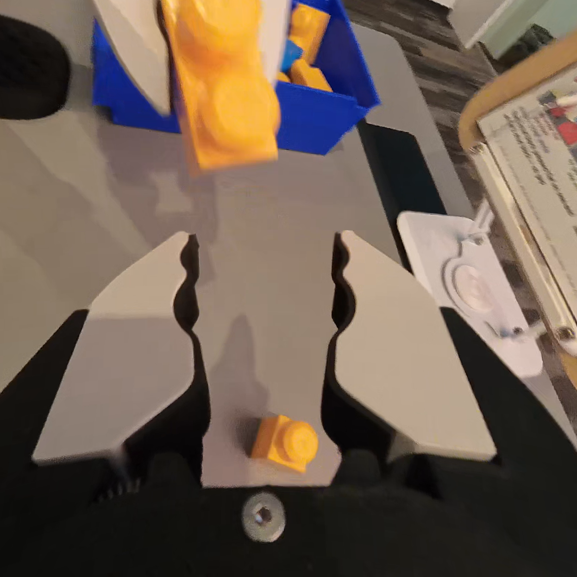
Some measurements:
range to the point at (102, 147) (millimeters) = 354
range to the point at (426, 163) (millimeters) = 584
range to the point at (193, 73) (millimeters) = 121
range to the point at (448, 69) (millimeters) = 2552
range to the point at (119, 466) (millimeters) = 64
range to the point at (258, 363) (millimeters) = 342
